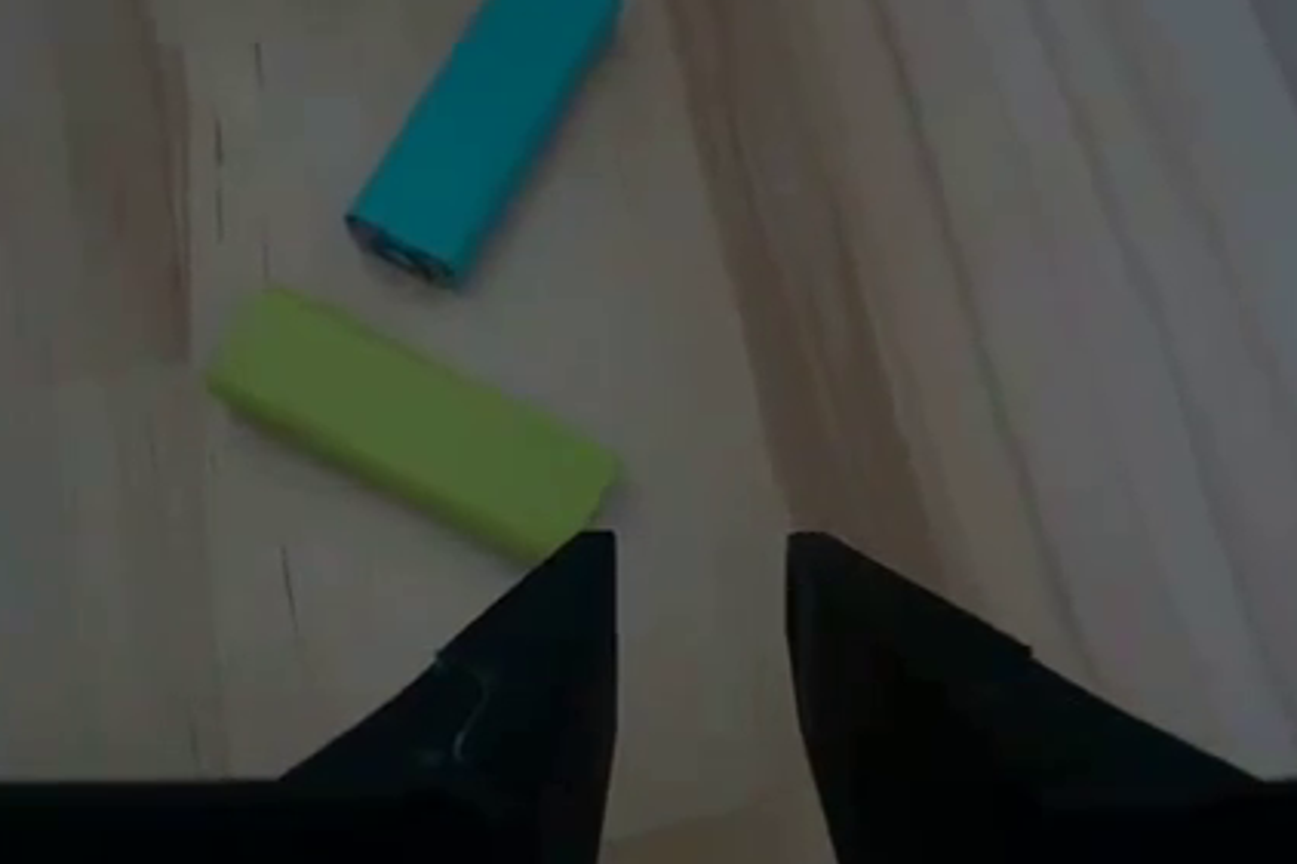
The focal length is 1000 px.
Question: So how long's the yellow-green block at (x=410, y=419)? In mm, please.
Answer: 76

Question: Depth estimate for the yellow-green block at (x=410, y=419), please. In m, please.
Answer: 0.182

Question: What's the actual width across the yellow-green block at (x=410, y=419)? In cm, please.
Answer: 2.5

